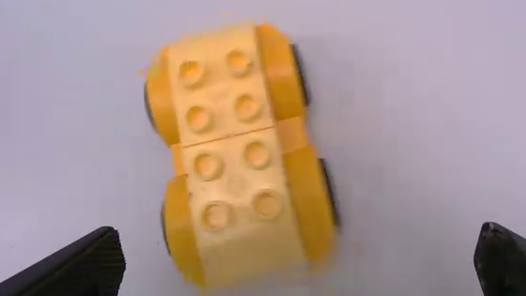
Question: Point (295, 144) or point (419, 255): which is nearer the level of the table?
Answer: Point (419, 255)

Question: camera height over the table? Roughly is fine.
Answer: 156 mm

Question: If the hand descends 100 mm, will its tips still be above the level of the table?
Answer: No

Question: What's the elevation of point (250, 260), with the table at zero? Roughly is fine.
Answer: 34 mm

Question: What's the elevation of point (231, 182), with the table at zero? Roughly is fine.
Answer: 39 mm

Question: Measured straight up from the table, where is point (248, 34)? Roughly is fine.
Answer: 36 mm

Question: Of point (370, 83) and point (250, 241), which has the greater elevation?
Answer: Point (250, 241)

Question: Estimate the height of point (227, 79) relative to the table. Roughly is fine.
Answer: 37 mm

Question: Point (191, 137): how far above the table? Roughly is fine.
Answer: 37 mm

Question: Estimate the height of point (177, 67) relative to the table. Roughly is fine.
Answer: 38 mm

